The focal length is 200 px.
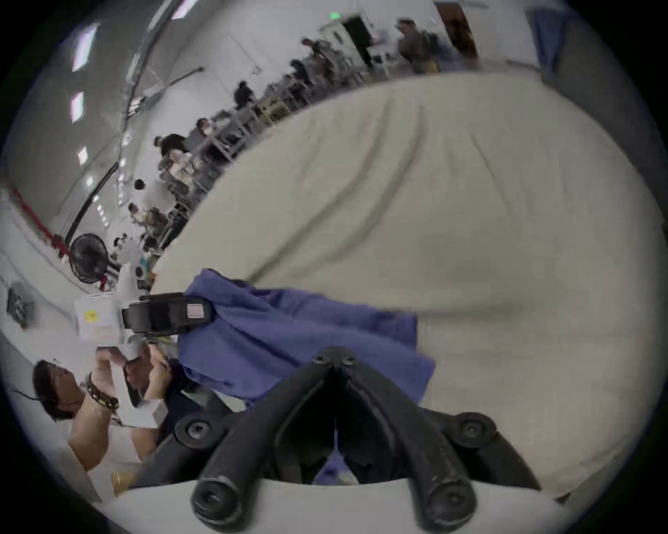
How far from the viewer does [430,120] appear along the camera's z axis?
37.8 centimetres

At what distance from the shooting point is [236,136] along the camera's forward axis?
61.38 inches

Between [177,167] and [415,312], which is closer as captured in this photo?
[415,312]

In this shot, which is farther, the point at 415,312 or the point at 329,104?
the point at 329,104

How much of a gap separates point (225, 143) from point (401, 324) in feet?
6.775

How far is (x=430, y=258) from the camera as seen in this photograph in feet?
0.745

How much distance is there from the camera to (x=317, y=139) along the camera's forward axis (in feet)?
1.905

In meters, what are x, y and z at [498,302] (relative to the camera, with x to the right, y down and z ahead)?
(0.179, 0.038, 0.164)

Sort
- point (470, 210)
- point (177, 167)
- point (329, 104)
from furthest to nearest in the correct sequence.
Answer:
point (177, 167) → point (329, 104) → point (470, 210)

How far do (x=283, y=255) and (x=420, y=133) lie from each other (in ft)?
1.354

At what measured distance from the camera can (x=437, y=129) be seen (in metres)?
0.345

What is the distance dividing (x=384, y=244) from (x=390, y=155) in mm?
229

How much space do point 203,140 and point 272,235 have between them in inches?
95.73

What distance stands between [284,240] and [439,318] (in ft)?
0.981

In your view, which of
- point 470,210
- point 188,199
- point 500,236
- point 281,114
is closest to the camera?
point 500,236

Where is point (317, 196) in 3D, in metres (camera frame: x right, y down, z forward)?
(-0.034, -0.148, 0.396)

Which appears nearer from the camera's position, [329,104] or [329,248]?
[329,248]

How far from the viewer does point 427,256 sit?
0.230 meters

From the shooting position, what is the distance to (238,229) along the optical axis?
498 mm

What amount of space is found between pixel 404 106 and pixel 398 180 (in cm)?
42.3

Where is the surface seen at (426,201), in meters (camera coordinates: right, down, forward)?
(0.140, -0.100, 0.270)

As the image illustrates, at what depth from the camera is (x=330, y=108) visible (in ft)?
2.572

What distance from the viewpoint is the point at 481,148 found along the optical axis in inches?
10.49
